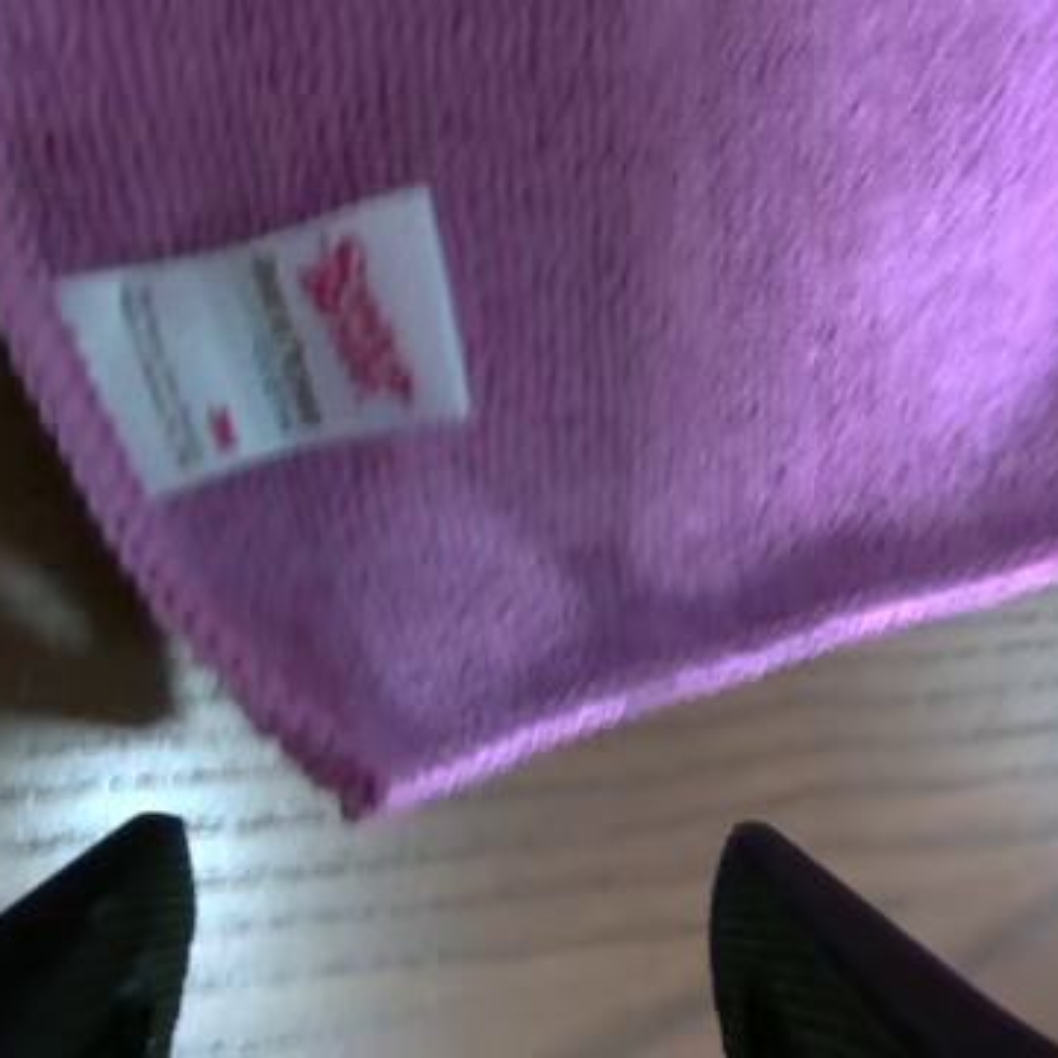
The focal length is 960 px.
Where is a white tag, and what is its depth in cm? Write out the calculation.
Pixel: (271, 348)
Opposite edges: (244, 246), (295, 451)
Size in the image = √((295 - 244)² + (451 - 246)²) = 211 px
Physical size ≈ 2.1 cm
Depth = focal length × physical size / size in the image = 960 × 2.1 / 211 = 9.6 cm
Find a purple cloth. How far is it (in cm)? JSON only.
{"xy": [918, 260], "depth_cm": 11.6}
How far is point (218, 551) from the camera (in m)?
0.096
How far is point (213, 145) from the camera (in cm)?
8.9
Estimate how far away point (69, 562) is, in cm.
9.9
